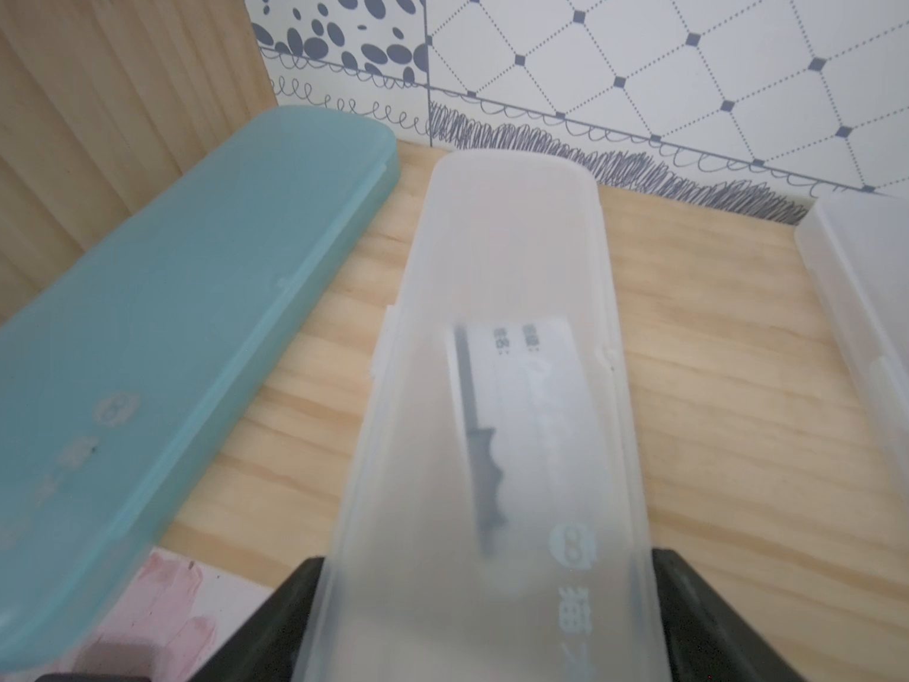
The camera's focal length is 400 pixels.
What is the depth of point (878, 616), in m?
0.11
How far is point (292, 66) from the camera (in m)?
0.33
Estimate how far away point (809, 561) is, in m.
0.11
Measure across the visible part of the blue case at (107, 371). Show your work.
True span: about 7.4 cm
Opposite edges: (19, 312), (219, 446)
Span in pixels = sqrt((219 - 19)^2 + (446 - 312)^2) = 241 px
